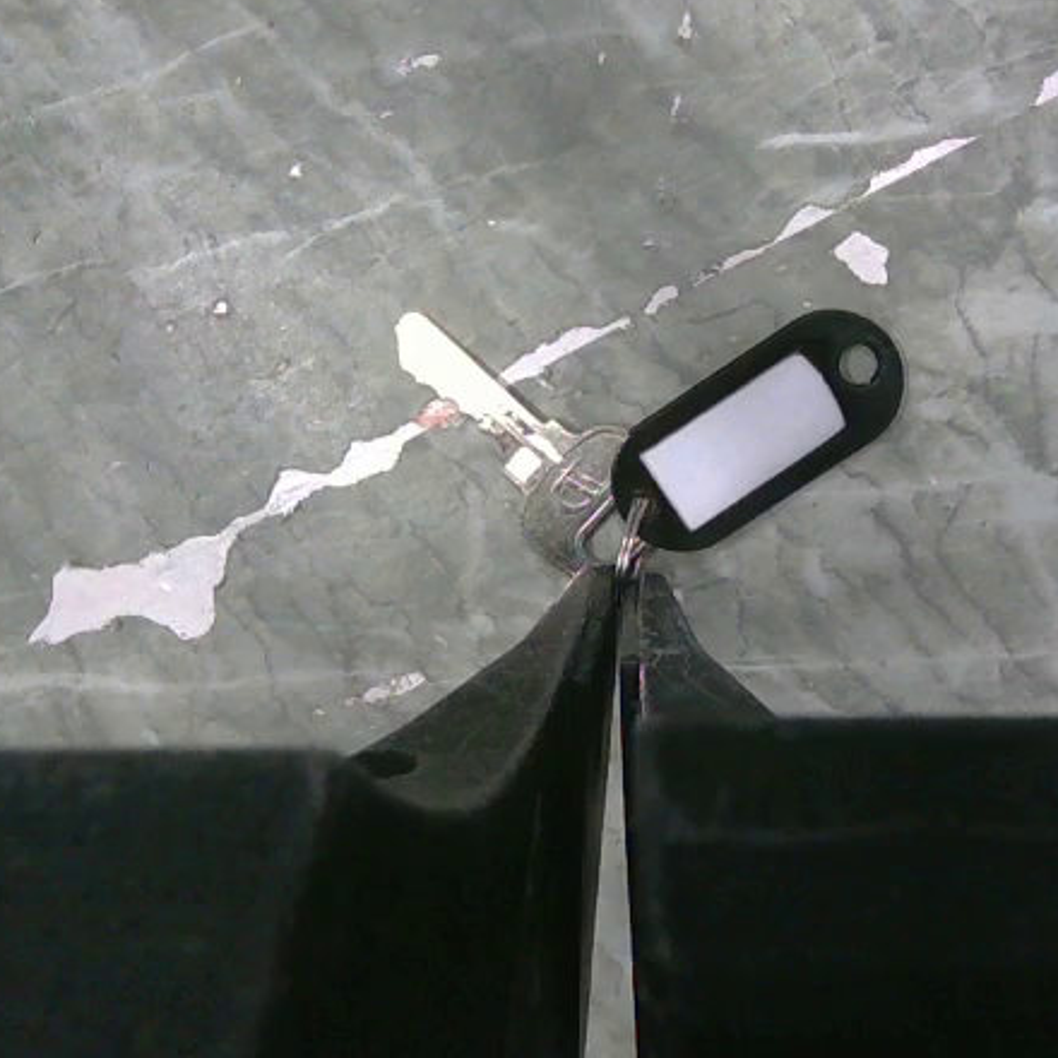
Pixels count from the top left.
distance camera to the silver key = 15.0 centimetres.
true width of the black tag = 2.2 centimetres.
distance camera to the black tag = 14.7 centimetres.
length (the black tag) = 4.4 centimetres.
